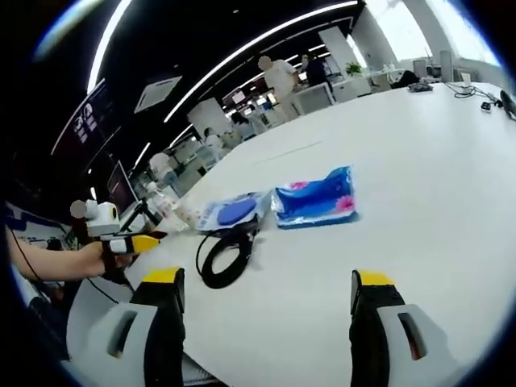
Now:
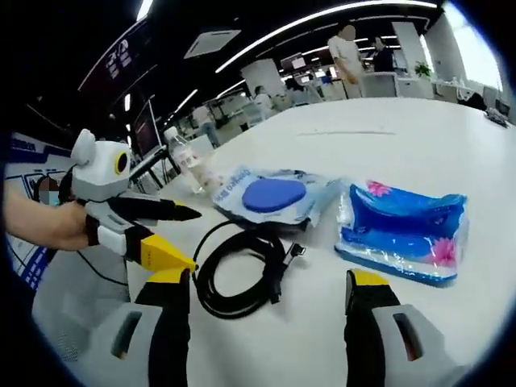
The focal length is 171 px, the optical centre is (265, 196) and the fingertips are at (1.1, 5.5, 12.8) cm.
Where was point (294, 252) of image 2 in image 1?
[254, 233]
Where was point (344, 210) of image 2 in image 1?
[275, 202]
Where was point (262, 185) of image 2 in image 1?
[228, 208]
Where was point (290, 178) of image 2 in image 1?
[245, 199]
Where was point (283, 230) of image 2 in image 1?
[246, 228]
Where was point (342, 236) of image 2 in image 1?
[279, 217]
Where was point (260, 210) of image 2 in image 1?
[230, 222]
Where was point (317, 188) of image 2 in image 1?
[261, 198]
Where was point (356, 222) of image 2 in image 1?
[286, 208]
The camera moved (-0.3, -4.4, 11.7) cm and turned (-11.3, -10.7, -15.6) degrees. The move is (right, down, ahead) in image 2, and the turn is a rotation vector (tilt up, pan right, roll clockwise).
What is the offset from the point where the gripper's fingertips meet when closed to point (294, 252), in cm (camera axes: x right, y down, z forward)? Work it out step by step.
Match in image 1: (254, 233)
Lens distortion: small
Without the rotation = (254, 233) rotated by (11.3, 10.7, 15.6) degrees = (281, 199)
Disparity in y = 199 - 252 = -53 px
Pixels from centre = 199 - 196 = 3 px
Depth = (focal length * move down - pixels from centre * move ahead) / disparity = (171 * (-4.4) - 3 * 11.7) / (-53) = (-752.4 - 35.1) / (-53) = -787.5 / (-53) = 14.9 cm
Right of the camera ≈ 2.7 cm
Down from the camera ≈ 5.1 cm
From the fingertips = (right, down, depth) - fingertips = (2.7, 5.1, 14.9) - (1.1, 5.5, 12.8) = (1.6, -0.4, 2.1) cm
Between the fingers? no
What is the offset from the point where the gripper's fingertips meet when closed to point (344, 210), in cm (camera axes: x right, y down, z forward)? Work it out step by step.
Match in image 1: (275, 202)
Lens distortion: small
Without the rotation = (275, 202) rotated by (11.3, 10.7, 15.6) degrees = (310, 175)
Disparity in y = 175 - 210 = -35 px
Pixels from centre = 175 - 196 = -21 px
Depth = (focal length * move down - pixels from centre * move ahead) / disparity = (171 * (-4.4) - (-21) * 11.7) / (-35) = (-752.4 - (-245.7)) / (-35) = -506.7 / (-35) = 14.5 cm
Right of the camera ≈ 7.3 cm
Down from the camera ≈ 1.2 cm
From the fingertips = (right, down, depth) - fingertips = (7.3, 1.2, 14.5) - (1.1, 5.5, 12.8) = (6.2, -4.3, 1.7) cm
Between the fingers? no
